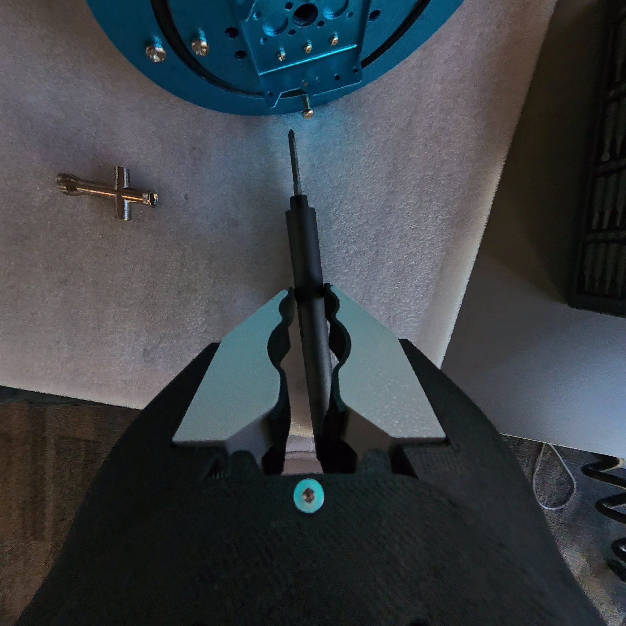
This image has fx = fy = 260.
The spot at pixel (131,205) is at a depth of 147 mm.
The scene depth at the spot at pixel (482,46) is 138 mm.
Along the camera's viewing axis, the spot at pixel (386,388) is 77 mm out.
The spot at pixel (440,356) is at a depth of 172 mm.
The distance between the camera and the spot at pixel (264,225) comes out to 151 mm.
